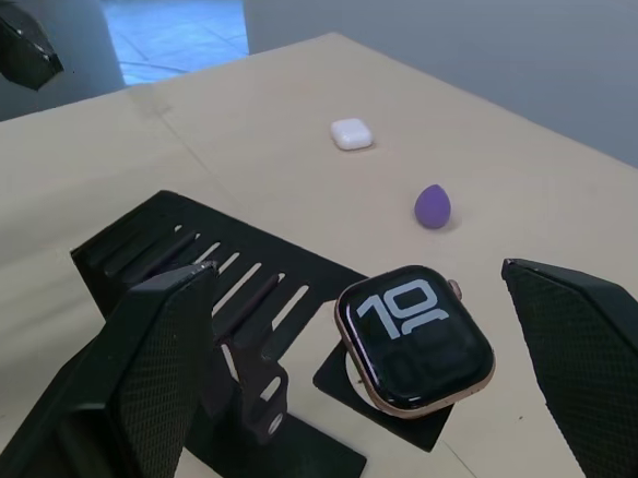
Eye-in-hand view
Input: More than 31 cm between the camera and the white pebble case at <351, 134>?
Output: Yes
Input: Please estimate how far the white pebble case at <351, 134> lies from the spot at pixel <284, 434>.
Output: About 36.5 cm, straight-line.
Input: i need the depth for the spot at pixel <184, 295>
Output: The depth is 8.3 cm.
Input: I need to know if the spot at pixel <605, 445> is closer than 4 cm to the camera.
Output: No
